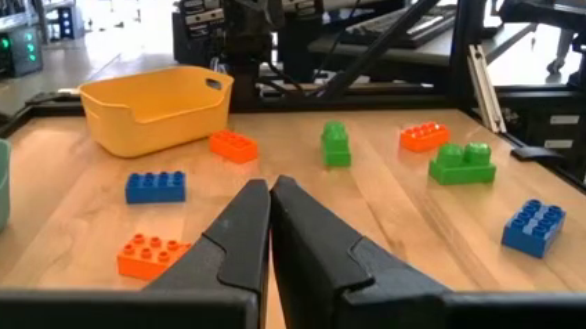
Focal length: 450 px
width of the small green studded plastic brick at (462,166)? About 4.1 centimetres.
If you measured the small green studded plastic brick at (462,166) with a tape, what would you get along its longest side? I'd put the small green studded plastic brick at (462,166) at 6.5 centimetres.
Is it the small blue studded plastic block at (532,228) or the small green studded plastic brick at (462,166) that's closer to the camera? The small blue studded plastic block.
The orange studded brick at (422,138) is how far from the camera? It's about 58.6 centimetres away.
